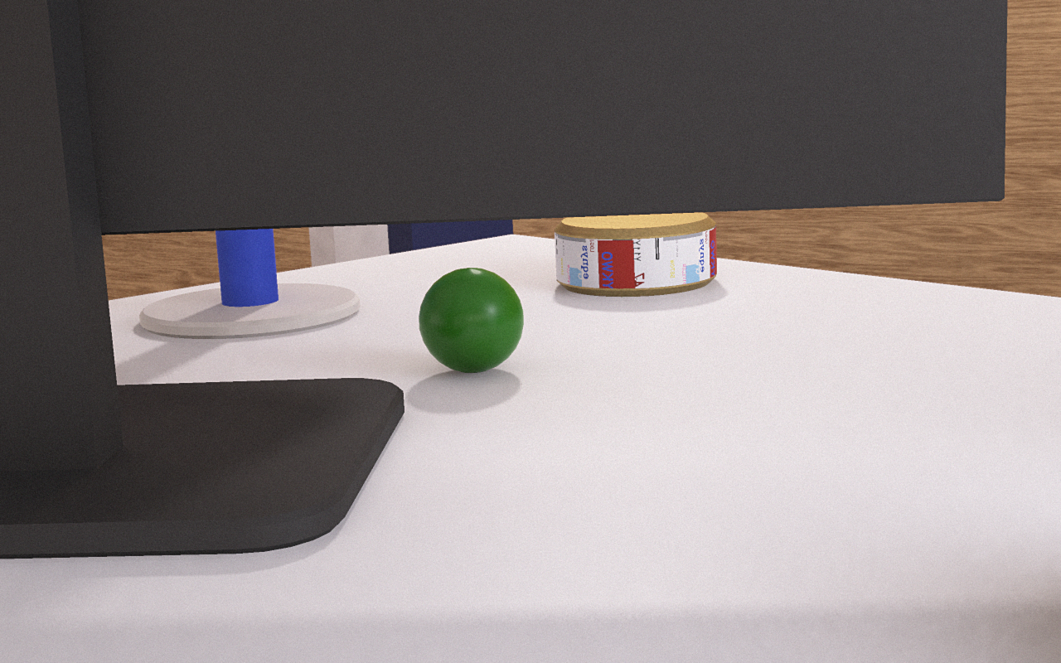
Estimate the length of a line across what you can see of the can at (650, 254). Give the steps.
True size ≈ 8.3 cm
Opposite edges: (555, 258), (716, 252)
Size in the image = √((716 - 555)² + (258 - 252)²) = 161 px
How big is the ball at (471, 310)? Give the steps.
True size ≈ 4.2 cm
Opposite edges: (471, 268), (471, 372)
Size in the image = 372 - 268 = 104 px
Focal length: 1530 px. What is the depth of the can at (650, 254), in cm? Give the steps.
Distance from the camera = focal length × true size / size in the image = 1530 × 8.3 / 161 = 78.9 cm
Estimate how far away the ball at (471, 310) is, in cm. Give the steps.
Distance from the camera = focal length × true size / size in the image = 1530 × 4.2 / 104 = 61.8 cm
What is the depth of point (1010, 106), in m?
3.126
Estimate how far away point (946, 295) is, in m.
0.738
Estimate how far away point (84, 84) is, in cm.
47.3
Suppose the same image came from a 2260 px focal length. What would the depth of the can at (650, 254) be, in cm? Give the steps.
Distance from the camera = focal length × true size / size in the image = 2260 × 8.3 / 161 = 116.5 cm
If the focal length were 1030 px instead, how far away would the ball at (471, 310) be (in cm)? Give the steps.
Distance from the camera = focal length × true size / size in the image = 1030 × 4.2 / 104 = 41.6 cm
